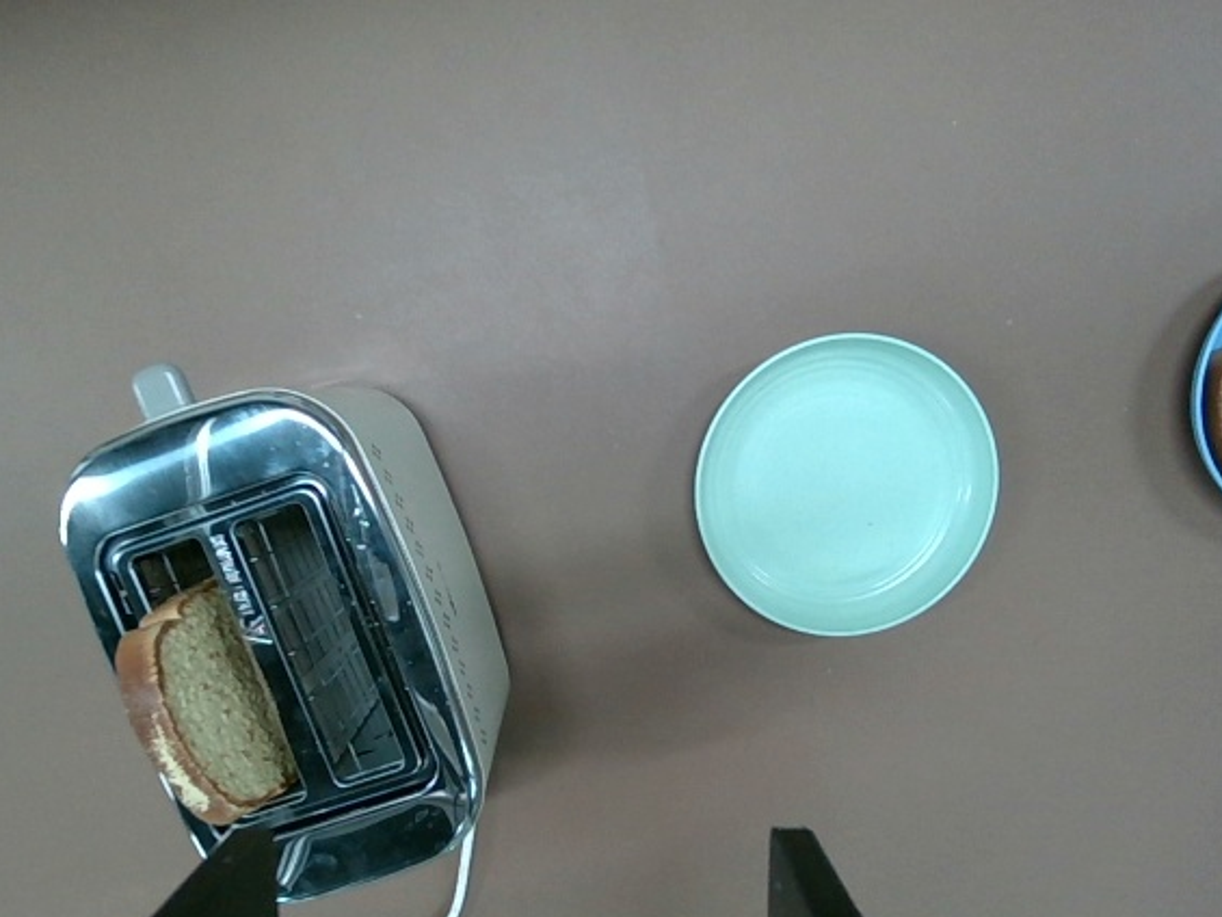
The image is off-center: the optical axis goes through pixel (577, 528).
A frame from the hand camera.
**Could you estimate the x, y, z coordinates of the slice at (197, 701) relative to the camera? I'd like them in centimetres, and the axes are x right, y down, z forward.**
(-17.1, 7.8, 37.6)

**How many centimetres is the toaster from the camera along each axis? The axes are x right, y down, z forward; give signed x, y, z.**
(-12.6, -1.4, 38.4)

